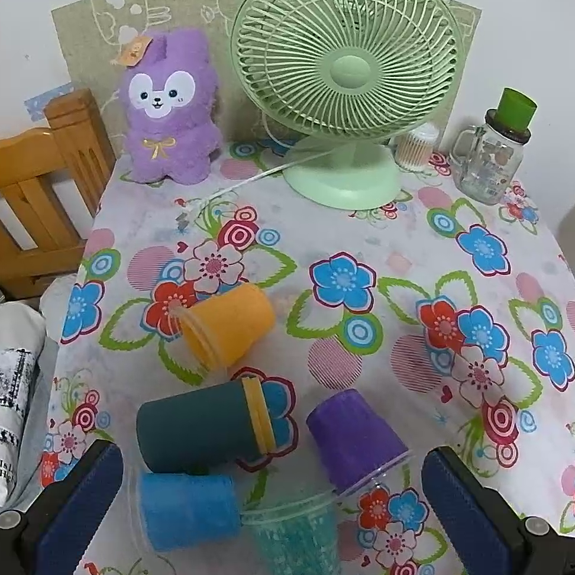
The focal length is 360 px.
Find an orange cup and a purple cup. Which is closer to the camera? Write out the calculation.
Orange cup: at (222, 328), depth ≈ 31.2 cm
Purple cup: at (356, 443), depth ≈ 26.6 cm
Depths: 26.6 < 31.2
Closer: purple cup
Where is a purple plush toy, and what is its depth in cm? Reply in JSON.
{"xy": [165, 93], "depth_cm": 37.6}
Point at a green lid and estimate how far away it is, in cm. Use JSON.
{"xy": [514, 112], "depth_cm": 33.8}
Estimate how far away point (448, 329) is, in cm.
38.0
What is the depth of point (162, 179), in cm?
49.5
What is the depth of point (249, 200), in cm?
46.9
